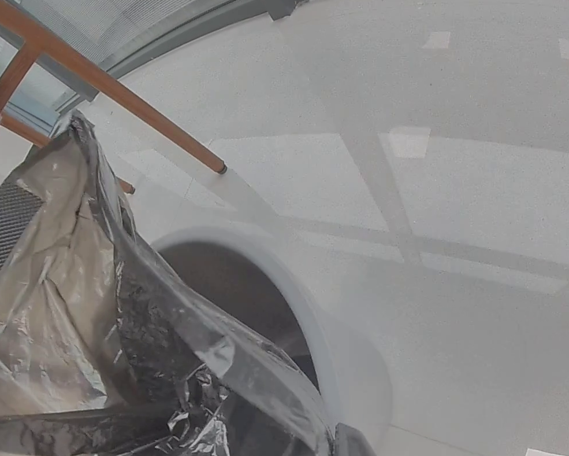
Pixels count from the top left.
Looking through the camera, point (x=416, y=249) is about 0.347 m away.
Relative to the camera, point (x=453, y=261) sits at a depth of 0.315 m.
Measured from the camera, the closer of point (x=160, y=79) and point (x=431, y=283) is point (x=431, y=283).
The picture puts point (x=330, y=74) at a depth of 0.583 m.
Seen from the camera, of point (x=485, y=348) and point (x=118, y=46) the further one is point (x=118, y=46).
